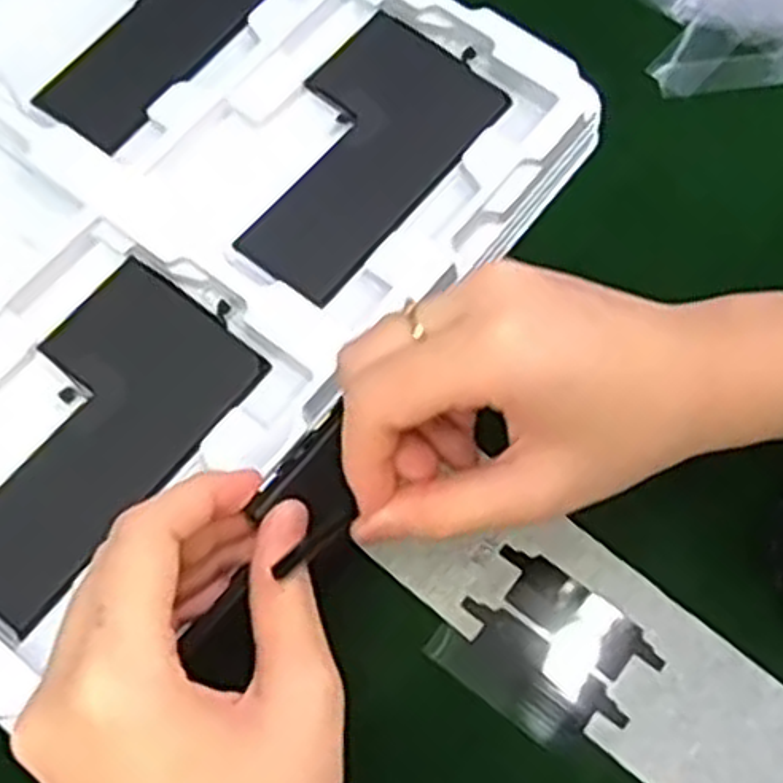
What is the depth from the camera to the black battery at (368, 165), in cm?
35.5
